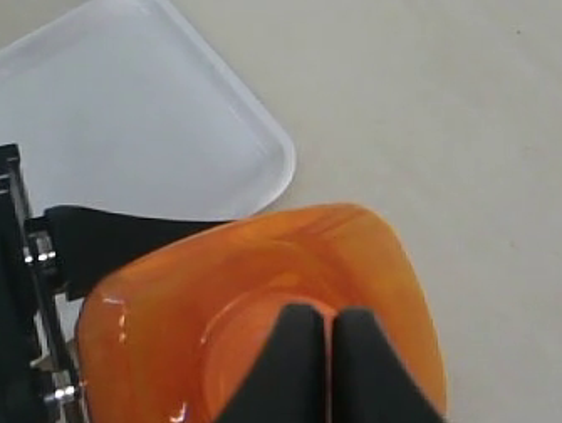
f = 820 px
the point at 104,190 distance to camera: 445 millimeters.
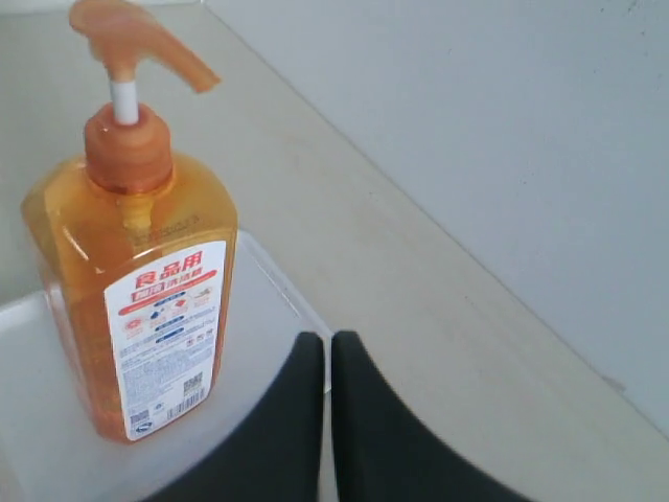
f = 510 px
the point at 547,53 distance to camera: 434 millimeters.
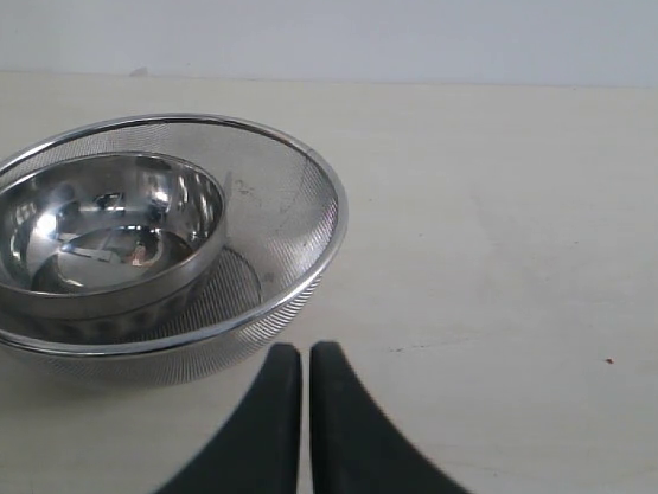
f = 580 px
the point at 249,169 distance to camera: 360 millimeters.
